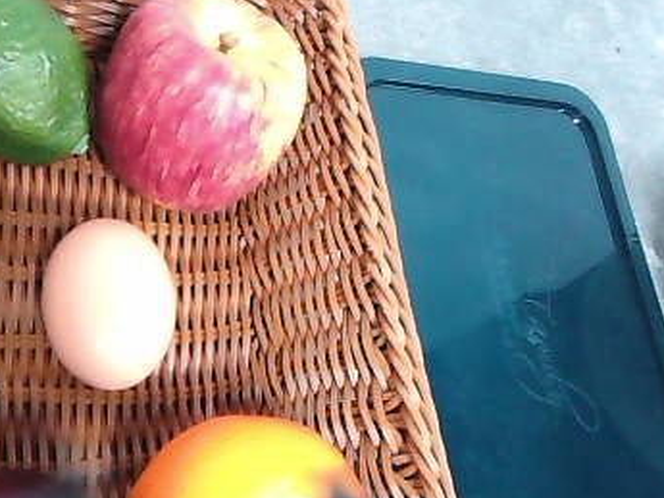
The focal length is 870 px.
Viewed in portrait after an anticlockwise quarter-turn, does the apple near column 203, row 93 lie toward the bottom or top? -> Bottom.
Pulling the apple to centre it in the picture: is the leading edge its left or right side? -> Right.
